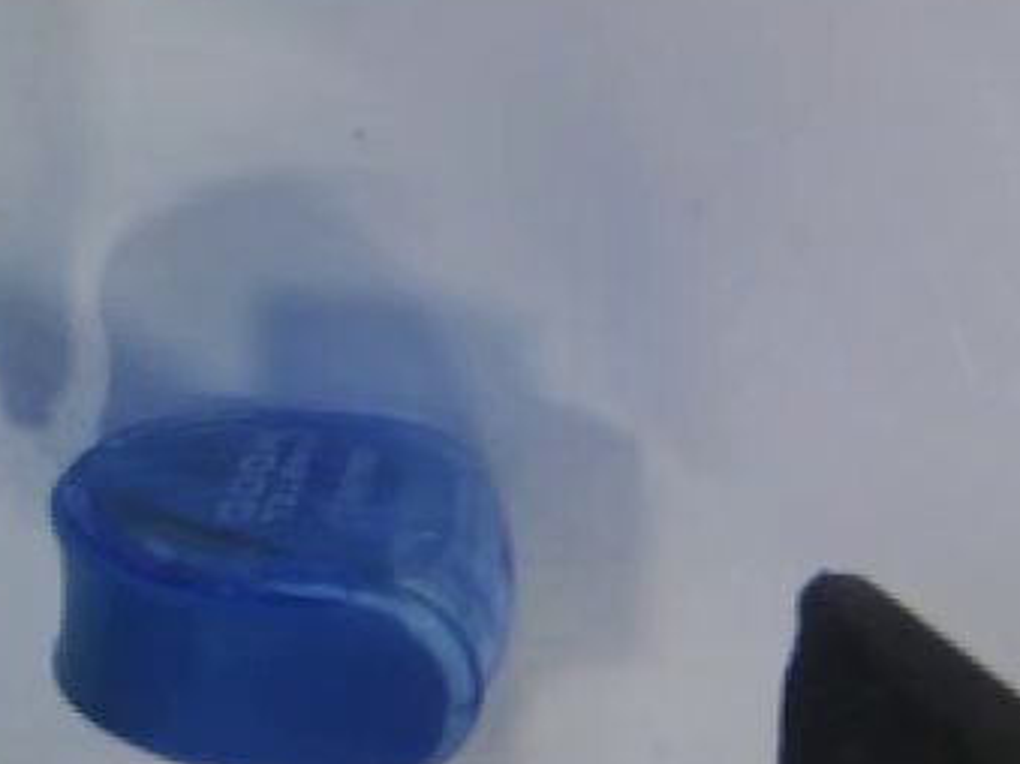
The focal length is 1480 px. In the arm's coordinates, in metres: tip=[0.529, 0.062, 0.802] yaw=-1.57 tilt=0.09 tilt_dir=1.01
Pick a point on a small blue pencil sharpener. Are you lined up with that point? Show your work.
Small blue pencil sharpener: at (290, 582)
Where the gripper would land: (376, 684)
Error right in the image ≈ -0.006 m
Error up in the image ≈ 0.012 m
Image right, in the arm's axes = (cos(yaw), sin(yaw)) = (cos(-1.57), sin(-1.57)) = (0.001, -1.000)
Image up, in the arm's axes = (-sin(yaw), cos(yaw)) = (1.000, 0.001)
Move = error right × image right + error up × image up = -0.006 × (0.001, -1.000) + 0.012 × (1.000, 0.001) = (0.012, 0.006) m
Goal = tip + move = (0.529, 0.062) + (0.012, 0.006) = (0.541, 0.068) m
Distance to move = √(0.012² + 0.006²) = 0.013 m
Lined up (within 0.02 m)? 0.013 < 0.02, so yes
